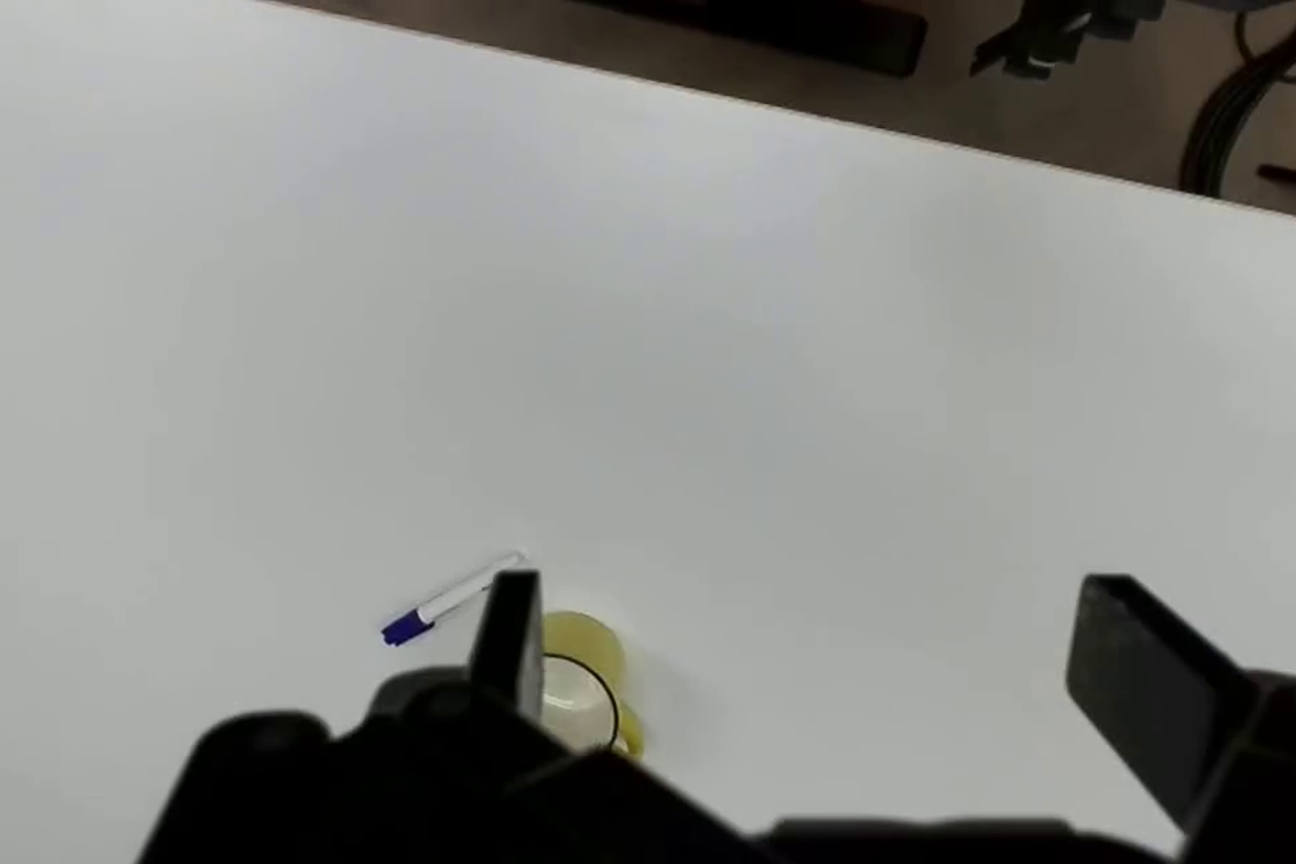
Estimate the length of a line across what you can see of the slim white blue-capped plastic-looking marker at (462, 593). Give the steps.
Physical size ≈ 13.5 cm
Opposite edges: (384, 641), (523, 556)
Size in pixels = √((523 - 384)² + (641 - 556)²) = 163 px
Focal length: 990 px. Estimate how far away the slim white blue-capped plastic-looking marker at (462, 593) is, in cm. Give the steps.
Distance = focal length × physical size / size in pixels = 990 × 13.5 / 163 = 82.0 cm
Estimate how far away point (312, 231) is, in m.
0.701
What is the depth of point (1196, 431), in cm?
67.7
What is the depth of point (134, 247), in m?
0.718
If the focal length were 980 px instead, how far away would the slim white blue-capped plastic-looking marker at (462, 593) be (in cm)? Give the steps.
Distance = focal length × physical size / size in pixels = 980 × 13.5 / 163 = 81.2 cm
